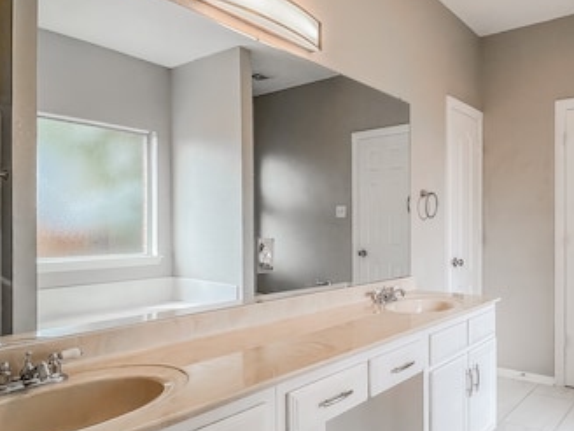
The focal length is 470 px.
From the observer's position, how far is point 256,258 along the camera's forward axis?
1.92 metres

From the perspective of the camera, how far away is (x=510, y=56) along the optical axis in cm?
335

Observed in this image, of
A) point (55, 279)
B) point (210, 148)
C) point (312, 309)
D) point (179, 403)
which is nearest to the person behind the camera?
point (179, 403)

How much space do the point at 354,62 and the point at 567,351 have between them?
2.45 meters

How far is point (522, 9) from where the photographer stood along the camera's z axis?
10.0 feet

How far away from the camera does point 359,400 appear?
1.50m

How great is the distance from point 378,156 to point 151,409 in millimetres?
1825

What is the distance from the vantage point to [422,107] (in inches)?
111

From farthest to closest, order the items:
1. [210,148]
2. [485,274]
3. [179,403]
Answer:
[485,274] > [210,148] > [179,403]

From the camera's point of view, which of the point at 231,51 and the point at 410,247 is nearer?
the point at 231,51

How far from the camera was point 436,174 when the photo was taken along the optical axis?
2.90 metres

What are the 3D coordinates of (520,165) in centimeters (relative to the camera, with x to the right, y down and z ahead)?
(175, -38, 327)

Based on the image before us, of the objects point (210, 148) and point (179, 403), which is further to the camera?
point (210, 148)

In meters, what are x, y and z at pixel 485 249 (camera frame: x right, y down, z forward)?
(1.56, 0.27, 3.43)

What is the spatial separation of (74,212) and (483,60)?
3.18 metres

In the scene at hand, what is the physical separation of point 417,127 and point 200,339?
5.96ft

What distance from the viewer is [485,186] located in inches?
136

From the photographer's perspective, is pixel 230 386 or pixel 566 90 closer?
pixel 230 386

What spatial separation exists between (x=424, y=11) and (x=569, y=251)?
74.6 inches

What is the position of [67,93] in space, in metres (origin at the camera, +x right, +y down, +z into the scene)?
(-0.59, -0.34, 1.48)

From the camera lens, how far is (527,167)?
323 centimetres

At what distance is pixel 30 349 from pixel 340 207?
4.54 ft

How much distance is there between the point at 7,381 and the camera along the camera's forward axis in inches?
47.6
